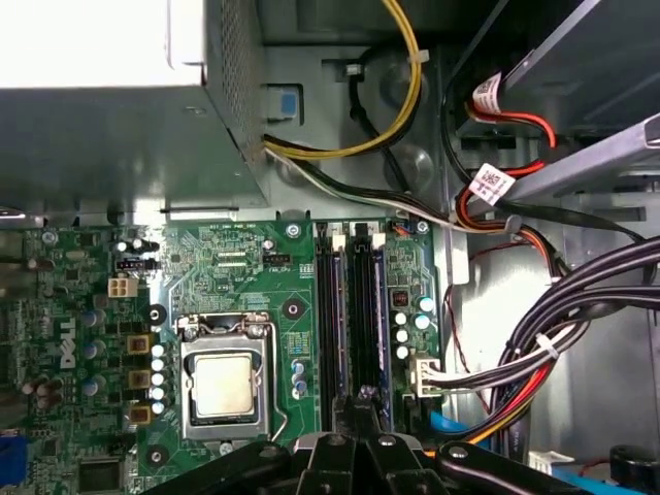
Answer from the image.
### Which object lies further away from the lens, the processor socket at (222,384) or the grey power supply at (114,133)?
the processor socket

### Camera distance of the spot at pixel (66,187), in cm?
about 17.3 centimetres

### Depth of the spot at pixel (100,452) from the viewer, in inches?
about 8.5 inches

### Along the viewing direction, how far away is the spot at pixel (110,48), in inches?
about 3.4 inches

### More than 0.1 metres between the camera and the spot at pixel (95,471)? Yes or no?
yes

